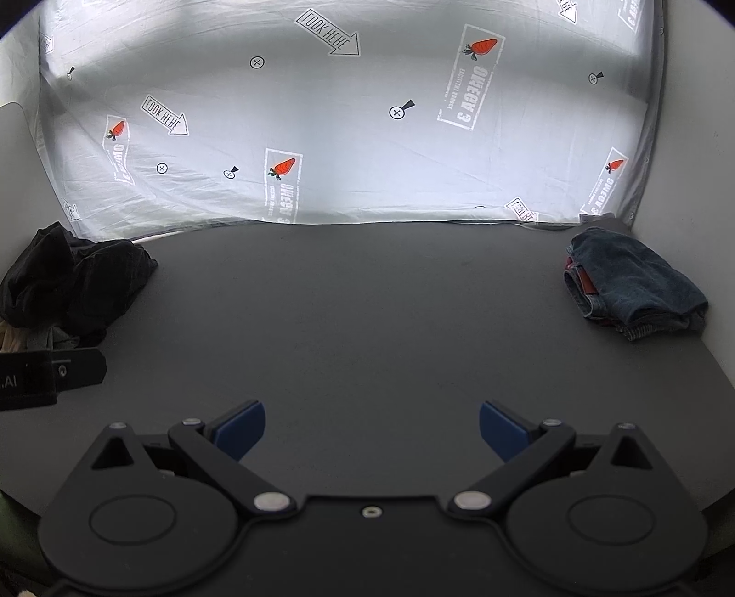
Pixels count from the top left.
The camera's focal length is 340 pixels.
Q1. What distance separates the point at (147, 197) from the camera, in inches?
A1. Estimated at 28.8 in.

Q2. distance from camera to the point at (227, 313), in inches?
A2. Close to 22.4 in.

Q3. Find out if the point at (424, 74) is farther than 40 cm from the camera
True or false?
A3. True.

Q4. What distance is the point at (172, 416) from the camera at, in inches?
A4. Around 16.1 in.

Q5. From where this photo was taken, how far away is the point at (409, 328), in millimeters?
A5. I'd say 555 mm.

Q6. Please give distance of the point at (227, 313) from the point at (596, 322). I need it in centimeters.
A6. Around 69.4 cm.

